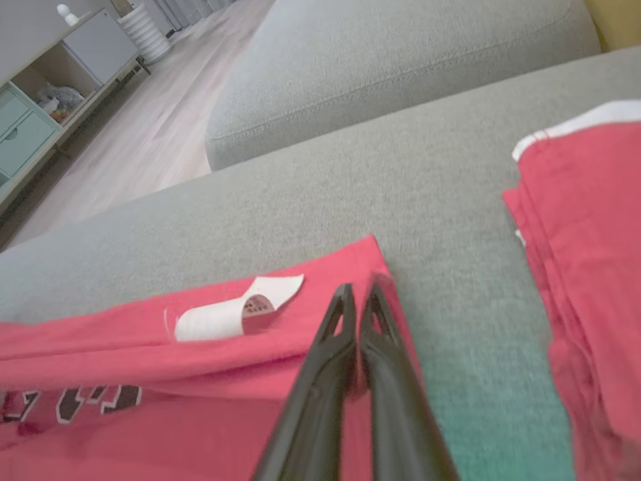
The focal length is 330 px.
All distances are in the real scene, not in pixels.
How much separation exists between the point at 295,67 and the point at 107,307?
0.384m

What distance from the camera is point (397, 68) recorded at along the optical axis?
0.394m

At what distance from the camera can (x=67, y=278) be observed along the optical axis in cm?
33.0

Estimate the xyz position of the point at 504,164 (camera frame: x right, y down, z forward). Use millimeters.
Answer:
(105, -44, 181)

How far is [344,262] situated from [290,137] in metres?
0.336

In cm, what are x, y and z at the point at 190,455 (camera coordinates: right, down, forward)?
(-5.7, 9.4, 14.1)

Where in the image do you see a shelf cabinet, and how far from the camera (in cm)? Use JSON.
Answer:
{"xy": [0, 126], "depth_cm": 177.4}

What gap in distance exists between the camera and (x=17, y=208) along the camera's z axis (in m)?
2.072

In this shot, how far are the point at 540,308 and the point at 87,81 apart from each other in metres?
2.915

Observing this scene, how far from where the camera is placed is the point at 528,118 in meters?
0.202

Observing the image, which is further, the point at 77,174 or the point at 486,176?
the point at 77,174

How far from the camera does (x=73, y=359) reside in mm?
188

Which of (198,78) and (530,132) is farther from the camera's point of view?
(198,78)

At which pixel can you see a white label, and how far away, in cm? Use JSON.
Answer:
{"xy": [228, 317], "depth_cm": 16.8}

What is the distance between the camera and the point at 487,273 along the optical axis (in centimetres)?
14.3

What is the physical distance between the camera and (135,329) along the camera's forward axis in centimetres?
19.6

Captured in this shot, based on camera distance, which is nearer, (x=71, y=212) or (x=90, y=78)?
(x=71, y=212)

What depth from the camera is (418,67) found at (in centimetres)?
38.3

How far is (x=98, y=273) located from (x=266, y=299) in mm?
215
